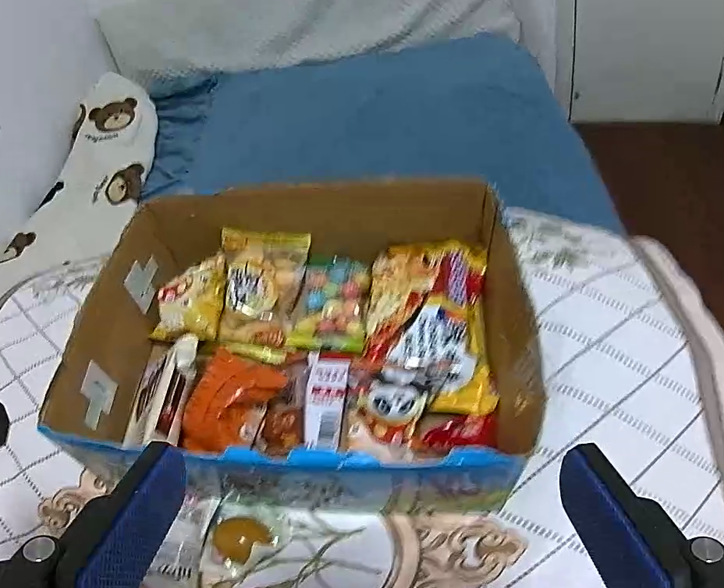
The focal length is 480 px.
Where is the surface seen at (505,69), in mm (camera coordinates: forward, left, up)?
(1326, -435, 692)

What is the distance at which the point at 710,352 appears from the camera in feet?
1.190

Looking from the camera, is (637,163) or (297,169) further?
(637,163)

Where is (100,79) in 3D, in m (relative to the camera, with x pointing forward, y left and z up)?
(1.381, 0.909, 0.749)

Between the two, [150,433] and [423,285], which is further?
[423,285]

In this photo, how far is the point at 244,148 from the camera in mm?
1274

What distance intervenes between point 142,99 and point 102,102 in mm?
138

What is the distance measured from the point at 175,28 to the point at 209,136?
54.4 cm

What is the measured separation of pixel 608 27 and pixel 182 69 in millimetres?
1621

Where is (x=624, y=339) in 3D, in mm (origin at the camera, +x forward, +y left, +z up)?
(384, -233, -39)

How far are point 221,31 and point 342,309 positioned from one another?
4.919ft

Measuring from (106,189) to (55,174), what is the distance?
0.267 meters

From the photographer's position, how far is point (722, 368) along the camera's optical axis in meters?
0.350

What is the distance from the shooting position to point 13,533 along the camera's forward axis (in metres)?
0.314

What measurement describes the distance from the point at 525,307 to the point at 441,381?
0.082 m

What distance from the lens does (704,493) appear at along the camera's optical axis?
11.15 inches

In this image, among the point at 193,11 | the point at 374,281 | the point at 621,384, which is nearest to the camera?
the point at 621,384

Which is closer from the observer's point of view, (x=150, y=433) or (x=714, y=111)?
(x=150, y=433)

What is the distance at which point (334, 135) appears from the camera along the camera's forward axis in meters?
1.236

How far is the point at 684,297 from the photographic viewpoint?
1.385ft

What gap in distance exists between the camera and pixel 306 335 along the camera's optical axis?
1.385 feet

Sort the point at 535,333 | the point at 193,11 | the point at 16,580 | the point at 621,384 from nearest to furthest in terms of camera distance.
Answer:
the point at 16,580 → the point at 535,333 → the point at 621,384 → the point at 193,11

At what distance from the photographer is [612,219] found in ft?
3.025
